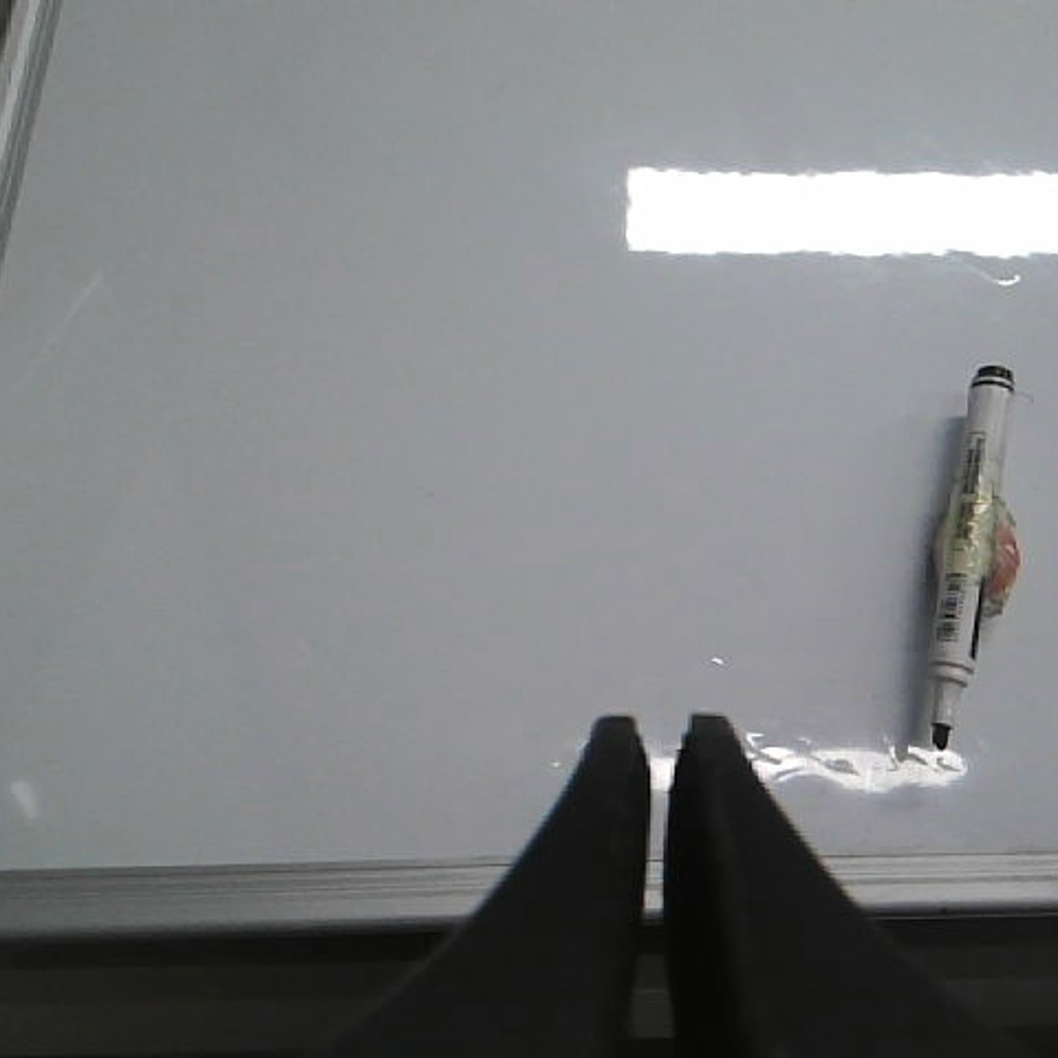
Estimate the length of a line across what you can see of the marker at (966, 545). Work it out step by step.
True size ≈ 13.8 cm
Edges: (942, 748), (988, 368)
Size in the image = √((988 − 942)² + (748 − 368)²) = 383 px
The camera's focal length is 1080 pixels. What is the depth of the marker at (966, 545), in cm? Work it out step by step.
Distance = focal length × true size / size in the image = 1080 × 13.8 / 383 = 38.9 cm
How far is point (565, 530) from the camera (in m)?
0.378
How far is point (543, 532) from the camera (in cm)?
37.7
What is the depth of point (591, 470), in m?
0.387
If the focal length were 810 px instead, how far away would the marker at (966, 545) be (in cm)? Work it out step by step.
Distance = focal length × true size / size in the image = 810 × 13.8 / 383 = 29.2 cm
